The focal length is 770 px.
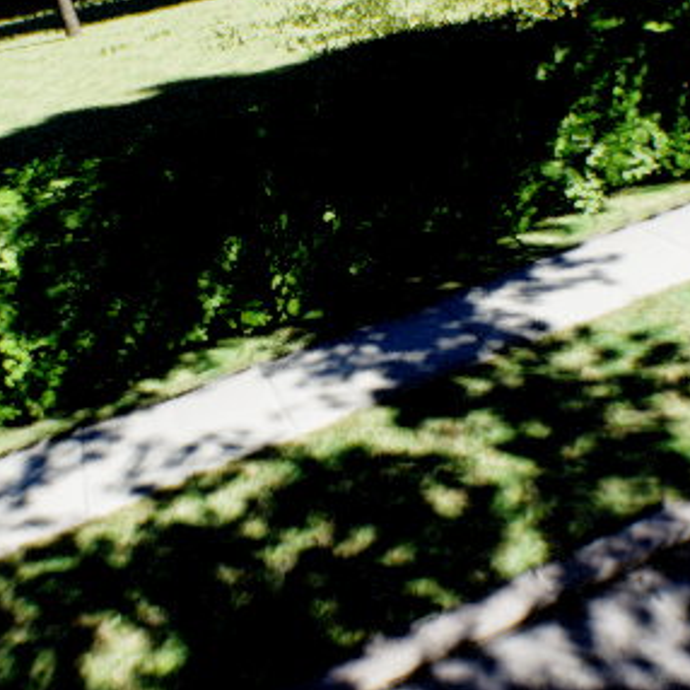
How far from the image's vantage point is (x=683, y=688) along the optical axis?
4120mm

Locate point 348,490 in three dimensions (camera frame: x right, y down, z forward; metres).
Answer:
(0.00, 0.97, 5.50)

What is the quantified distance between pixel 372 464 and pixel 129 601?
1.86 meters

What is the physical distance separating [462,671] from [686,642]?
3.79 ft

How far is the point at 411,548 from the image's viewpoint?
16.4ft

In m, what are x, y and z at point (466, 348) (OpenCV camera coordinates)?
(1.01, -0.01, 6.65)

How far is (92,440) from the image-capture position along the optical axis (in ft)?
21.6

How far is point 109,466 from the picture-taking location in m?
6.23

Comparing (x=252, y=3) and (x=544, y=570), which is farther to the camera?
(x=252, y=3)

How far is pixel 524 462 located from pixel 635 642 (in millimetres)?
1343

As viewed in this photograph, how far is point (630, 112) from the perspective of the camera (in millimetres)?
7819

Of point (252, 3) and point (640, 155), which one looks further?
point (252, 3)

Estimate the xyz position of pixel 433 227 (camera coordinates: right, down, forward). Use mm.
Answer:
(858, -1199, 7682)

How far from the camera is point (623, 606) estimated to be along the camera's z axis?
14.9 feet

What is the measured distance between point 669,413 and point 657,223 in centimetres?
296

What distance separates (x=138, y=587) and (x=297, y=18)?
73.0 ft

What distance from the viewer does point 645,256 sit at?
7319 millimetres

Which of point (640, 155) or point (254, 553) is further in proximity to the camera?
point (640, 155)

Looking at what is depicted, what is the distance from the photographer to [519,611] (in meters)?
4.55

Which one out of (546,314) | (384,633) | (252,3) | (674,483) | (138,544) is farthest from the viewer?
(252,3)

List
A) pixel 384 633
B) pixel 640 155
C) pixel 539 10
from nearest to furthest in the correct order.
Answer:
pixel 384 633 → pixel 640 155 → pixel 539 10

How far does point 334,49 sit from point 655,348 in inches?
574

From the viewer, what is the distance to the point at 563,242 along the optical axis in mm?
7836
